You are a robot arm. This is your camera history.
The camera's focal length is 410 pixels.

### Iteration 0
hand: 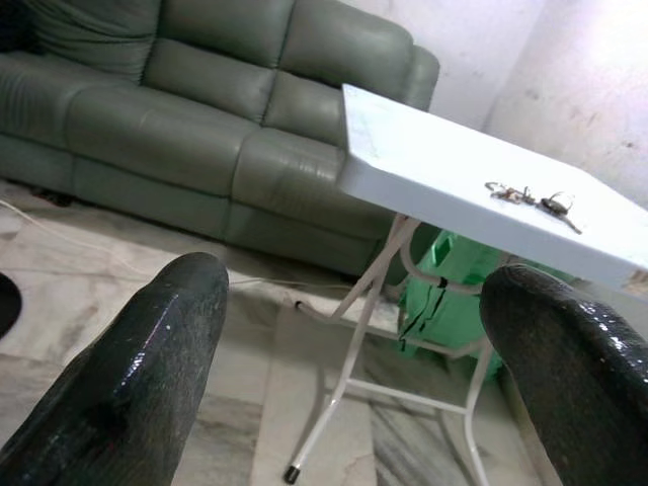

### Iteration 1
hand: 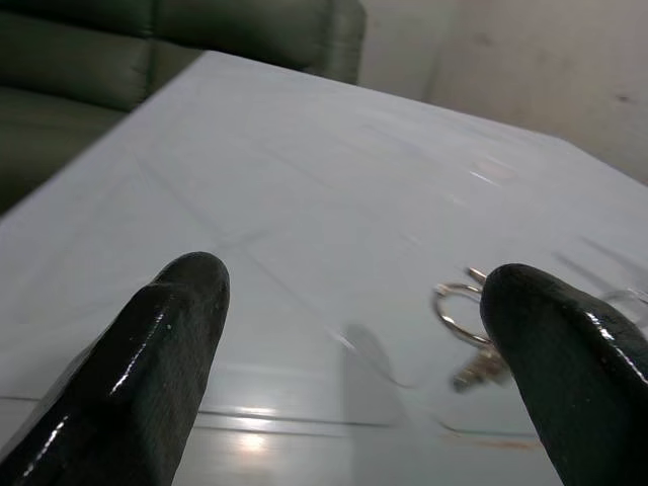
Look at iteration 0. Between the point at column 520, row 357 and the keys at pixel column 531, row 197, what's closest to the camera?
the point at column 520, row 357
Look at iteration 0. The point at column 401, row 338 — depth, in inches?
45 inches
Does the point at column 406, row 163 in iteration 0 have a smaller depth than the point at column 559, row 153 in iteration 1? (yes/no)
yes
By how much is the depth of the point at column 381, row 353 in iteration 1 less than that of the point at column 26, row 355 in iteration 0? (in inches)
27 inches
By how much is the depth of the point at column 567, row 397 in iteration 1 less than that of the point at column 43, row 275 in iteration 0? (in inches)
39 inches
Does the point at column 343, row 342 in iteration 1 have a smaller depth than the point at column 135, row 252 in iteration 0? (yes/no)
yes
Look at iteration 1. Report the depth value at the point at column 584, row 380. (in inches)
3 inches
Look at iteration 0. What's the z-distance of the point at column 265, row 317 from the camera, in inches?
47 inches
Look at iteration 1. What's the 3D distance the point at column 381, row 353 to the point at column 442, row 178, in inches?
11 inches
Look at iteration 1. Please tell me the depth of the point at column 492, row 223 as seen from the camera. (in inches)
13 inches
